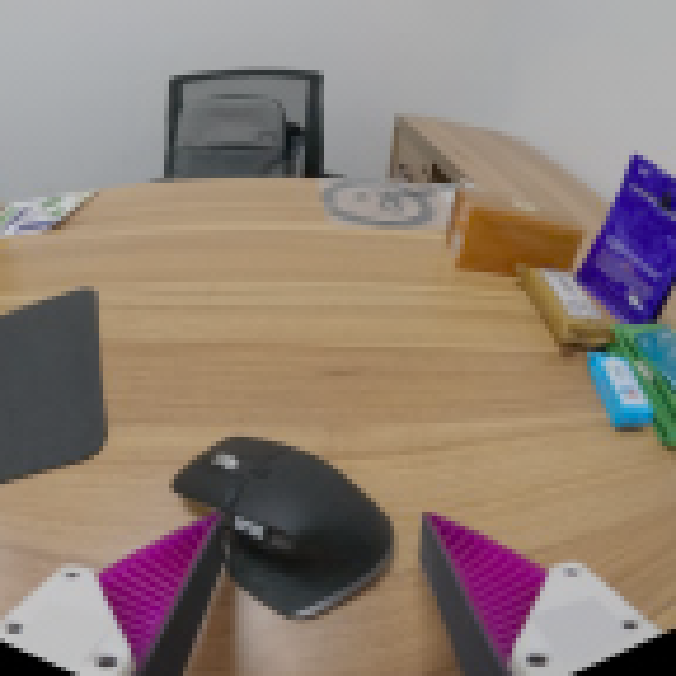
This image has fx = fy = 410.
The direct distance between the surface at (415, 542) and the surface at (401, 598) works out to 3.6 centimetres.
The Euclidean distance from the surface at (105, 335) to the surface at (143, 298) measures 5.8 centimetres.
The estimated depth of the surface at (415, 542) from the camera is 21.1 centimetres.
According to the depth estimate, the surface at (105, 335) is 31.2 centimetres from the camera.
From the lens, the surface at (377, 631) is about 16.9 centimetres away.
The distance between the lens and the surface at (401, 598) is 18.4 centimetres.
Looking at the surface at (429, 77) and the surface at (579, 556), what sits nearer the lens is the surface at (579, 556).
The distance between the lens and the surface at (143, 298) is 35.5 centimetres.
